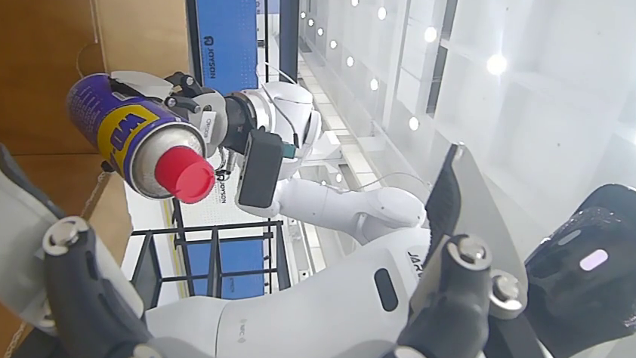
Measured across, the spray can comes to 5.9 cm.
